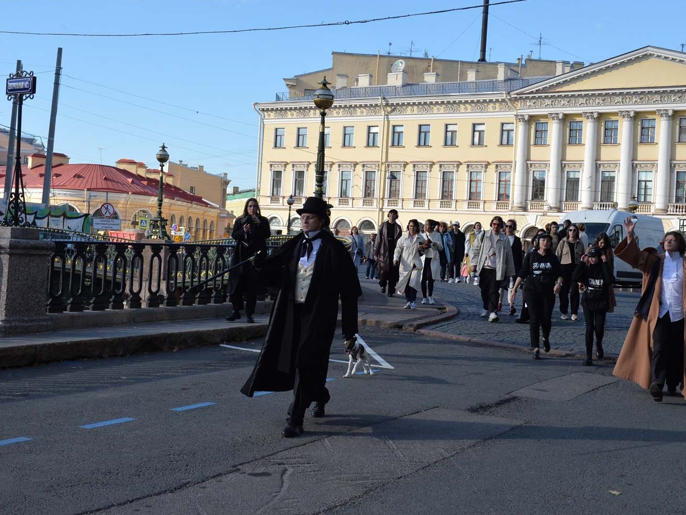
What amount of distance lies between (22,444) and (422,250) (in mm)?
11346

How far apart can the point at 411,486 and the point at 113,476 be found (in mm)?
1843

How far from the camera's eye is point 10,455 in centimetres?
584

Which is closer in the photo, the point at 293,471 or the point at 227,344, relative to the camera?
the point at 293,471

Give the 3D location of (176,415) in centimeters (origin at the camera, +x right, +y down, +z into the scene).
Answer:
(-137, 131, 720)

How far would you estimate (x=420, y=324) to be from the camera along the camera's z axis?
14475mm

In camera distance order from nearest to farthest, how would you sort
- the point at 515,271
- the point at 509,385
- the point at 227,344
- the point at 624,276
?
the point at 509,385 < the point at 227,344 < the point at 515,271 < the point at 624,276

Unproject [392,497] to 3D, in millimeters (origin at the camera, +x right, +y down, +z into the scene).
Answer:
(296, 1421, 5124)

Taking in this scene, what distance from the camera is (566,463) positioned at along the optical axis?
5.99 meters

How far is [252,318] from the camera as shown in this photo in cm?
1333

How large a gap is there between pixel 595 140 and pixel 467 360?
2059 inches

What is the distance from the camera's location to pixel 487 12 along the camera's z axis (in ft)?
226

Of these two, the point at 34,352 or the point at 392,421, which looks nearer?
the point at 392,421

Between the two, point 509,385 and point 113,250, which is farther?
point 113,250

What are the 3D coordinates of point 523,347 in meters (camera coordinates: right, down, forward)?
(2.58, 1.29, 12.28)

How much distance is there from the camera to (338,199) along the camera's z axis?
2750 inches

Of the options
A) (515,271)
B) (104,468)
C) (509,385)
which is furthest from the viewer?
(515,271)

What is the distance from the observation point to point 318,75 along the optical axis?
7652 centimetres

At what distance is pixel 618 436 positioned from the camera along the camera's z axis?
22.5 feet

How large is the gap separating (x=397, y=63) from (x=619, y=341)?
202 ft

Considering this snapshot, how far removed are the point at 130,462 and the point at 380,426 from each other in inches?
84.3

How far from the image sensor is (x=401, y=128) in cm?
6693

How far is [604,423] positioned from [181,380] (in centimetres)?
423
